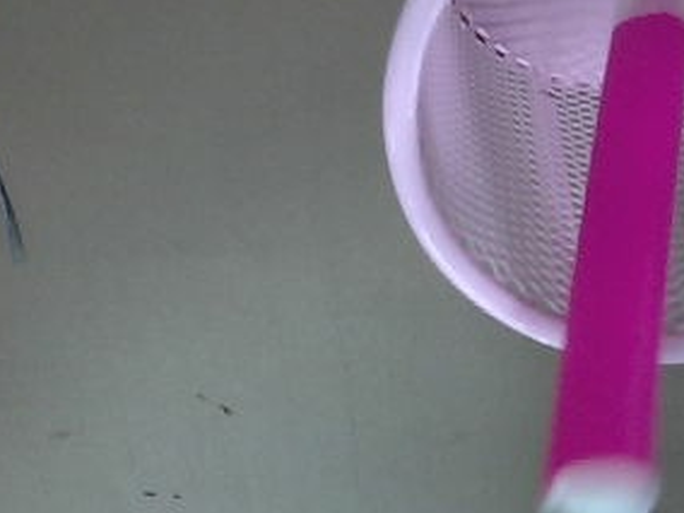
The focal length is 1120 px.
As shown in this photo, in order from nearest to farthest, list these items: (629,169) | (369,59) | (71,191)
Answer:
(629,169), (369,59), (71,191)

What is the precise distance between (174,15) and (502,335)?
0.123 metres

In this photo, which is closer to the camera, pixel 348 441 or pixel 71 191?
pixel 71 191

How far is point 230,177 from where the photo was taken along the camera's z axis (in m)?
0.287

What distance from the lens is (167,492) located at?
0.358 meters

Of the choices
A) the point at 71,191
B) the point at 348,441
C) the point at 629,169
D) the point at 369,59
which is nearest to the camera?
the point at 629,169

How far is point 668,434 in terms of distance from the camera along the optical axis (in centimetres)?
32.8

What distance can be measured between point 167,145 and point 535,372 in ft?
0.396

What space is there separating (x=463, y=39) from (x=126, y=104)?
86mm

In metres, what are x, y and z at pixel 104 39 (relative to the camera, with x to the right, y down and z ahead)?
(-0.055, -0.050, 0.268)

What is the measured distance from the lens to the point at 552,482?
15.0 cm

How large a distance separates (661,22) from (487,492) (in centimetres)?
18.7

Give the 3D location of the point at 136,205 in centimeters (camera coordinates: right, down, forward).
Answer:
(-5.3, -1.3, 29.4)

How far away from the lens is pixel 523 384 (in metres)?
0.321

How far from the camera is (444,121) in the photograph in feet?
0.635

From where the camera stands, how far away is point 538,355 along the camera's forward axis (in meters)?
0.314

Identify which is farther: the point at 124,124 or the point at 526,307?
the point at 124,124

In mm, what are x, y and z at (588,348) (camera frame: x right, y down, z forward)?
(35, 13, 158)

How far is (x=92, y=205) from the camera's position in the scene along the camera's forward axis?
0.970 ft

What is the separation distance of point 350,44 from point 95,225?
0.282ft

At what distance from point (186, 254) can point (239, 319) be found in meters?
0.025

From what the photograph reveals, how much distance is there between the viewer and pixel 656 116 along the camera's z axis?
0.608ft

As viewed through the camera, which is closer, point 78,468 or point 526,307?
point 526,307
